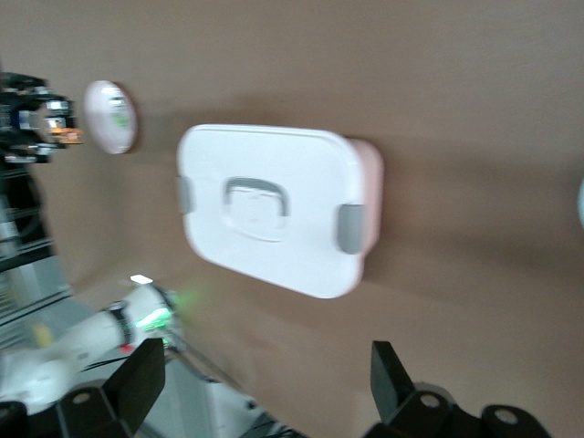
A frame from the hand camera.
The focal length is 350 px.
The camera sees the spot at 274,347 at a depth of 83 cm.
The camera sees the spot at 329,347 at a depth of 74 cm.
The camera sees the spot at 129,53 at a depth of 83 cm.
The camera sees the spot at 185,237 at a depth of 91 cm.
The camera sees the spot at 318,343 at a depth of 75 cm.
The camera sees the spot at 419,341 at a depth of 62 cm.
